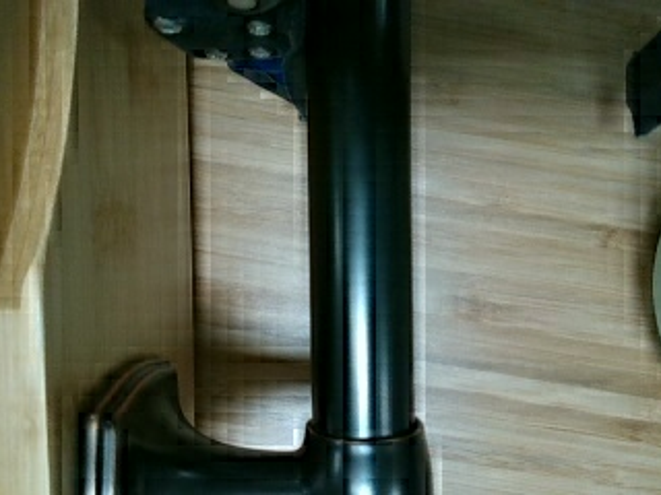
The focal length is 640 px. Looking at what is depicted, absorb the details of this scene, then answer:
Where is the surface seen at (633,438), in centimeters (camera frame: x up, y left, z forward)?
(-6.1, -9.6, 20.2)

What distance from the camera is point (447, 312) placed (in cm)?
20.3

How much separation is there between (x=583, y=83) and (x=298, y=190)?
9.6 cm

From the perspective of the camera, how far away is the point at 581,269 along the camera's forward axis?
0.661 ft

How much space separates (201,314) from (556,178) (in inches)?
4.77

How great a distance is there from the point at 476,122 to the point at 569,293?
0.203 feet

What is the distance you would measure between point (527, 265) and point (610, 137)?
48mm

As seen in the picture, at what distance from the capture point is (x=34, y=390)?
0.101 meters

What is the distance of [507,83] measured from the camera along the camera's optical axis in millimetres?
200

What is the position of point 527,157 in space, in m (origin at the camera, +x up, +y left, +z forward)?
(0.028, -0.063, 0.201)

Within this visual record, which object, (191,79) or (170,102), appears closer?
(170,102)

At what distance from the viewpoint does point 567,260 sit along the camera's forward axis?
0.661ft

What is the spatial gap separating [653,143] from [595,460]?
10.3 cm

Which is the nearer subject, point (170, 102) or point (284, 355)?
point (170, 102)

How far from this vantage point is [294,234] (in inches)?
8.00

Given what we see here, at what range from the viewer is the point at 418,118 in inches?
7.94

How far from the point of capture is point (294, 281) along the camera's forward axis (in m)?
0.204

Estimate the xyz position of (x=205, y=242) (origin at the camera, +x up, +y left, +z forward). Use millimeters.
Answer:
(2, 40, 204)

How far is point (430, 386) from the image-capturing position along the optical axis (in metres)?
0.204

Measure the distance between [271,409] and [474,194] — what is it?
0.310ft
